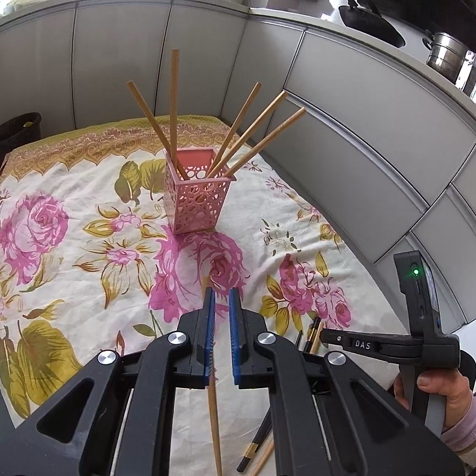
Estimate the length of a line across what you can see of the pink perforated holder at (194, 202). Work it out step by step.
Actual size ≈ 12.0 cm
Opposite edges: (198, 147), (201, 229)
Size in pixels = √((201 - 198)² + (229 - 147)²) = 82 px
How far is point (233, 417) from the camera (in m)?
0.189
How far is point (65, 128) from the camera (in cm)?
74.5
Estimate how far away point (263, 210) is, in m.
0.404
